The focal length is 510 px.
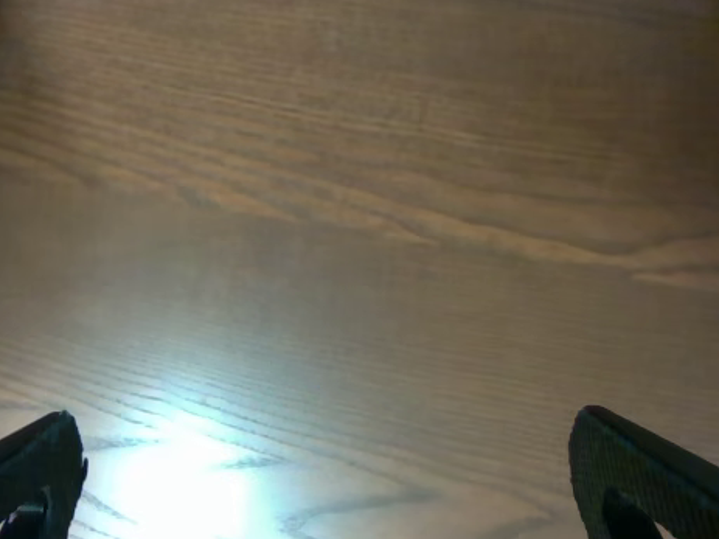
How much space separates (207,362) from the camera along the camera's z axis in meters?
0.381

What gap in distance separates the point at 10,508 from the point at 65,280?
366mm

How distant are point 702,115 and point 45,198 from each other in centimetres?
50.8

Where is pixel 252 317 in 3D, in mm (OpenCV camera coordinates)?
(-83, 37, 382)

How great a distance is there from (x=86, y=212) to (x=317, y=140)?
7.71 inches

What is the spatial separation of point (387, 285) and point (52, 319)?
26.9 centimetres

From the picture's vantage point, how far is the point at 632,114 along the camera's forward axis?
386 millimetres

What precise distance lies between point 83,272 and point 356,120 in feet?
0.816

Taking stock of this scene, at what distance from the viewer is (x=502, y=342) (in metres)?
0.379

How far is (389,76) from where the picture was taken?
391 mm

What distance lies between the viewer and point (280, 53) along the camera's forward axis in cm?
39.4

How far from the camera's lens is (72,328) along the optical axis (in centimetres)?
38.4

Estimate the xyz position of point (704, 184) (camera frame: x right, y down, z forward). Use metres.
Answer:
(0.247, -0.062, 0.383)

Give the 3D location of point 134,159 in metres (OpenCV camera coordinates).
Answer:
(-0.182, -0.089, 0.391)

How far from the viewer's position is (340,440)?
0.376m

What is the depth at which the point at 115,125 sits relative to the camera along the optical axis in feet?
1.288

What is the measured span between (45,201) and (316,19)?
264mm

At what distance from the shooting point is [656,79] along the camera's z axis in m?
0.388
